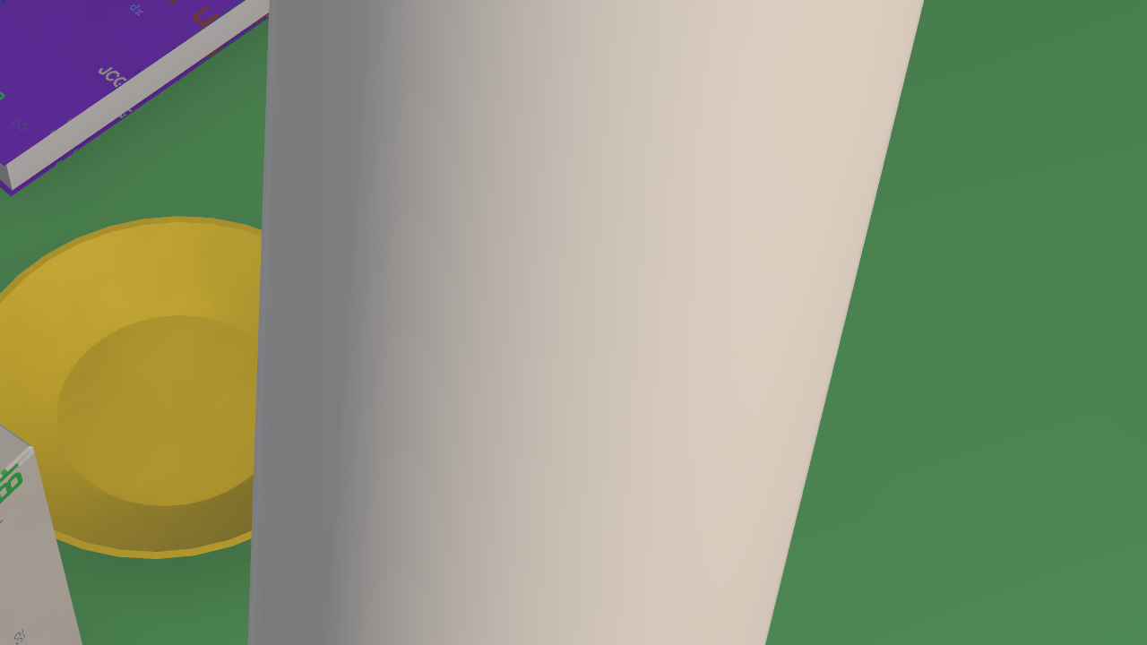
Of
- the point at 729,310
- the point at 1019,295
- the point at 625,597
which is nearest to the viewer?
the point at 729,310

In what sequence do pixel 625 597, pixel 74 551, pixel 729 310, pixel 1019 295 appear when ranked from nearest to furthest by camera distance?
pixel 729 310, pixel 625 597, pixel 74 551, pixel 1019 295

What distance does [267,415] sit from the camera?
37.9 cm

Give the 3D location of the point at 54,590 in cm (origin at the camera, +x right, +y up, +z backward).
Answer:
(-17.0, -8.8, -86.8)

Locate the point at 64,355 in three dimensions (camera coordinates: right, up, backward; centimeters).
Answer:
(-19.6, -1.3, -102.0)

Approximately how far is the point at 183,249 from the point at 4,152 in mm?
88

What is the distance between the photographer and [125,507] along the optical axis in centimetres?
98.1

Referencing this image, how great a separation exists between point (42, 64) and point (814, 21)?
826 mm

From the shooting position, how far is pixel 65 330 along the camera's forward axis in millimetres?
1024

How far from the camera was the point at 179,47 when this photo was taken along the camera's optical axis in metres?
1.102

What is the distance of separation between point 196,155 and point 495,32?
804 millimetres

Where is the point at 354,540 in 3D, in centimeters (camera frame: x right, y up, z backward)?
(-3.1, -3.0, -36.9)

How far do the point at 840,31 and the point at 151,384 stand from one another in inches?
29.01

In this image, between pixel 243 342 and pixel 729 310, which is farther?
pixel 243 342

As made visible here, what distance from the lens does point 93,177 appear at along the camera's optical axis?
108.1cm

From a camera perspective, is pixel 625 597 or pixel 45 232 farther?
pixel 45 232

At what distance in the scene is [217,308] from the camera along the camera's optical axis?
3.399 ft

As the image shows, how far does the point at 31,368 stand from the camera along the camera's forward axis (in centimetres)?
101.2

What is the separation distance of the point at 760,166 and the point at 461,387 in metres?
0.050

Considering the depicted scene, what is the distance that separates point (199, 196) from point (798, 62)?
790 mm

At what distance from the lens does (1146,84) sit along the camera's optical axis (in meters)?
1.126

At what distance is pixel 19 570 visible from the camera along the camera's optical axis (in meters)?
0.840
